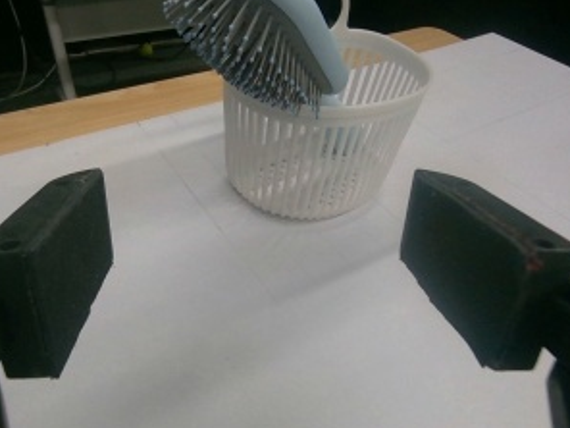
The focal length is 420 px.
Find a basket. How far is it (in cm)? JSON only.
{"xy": [309, 160], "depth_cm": 25.6}
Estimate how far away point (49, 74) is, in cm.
165.8
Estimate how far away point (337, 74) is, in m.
0.215
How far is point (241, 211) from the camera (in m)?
0.304
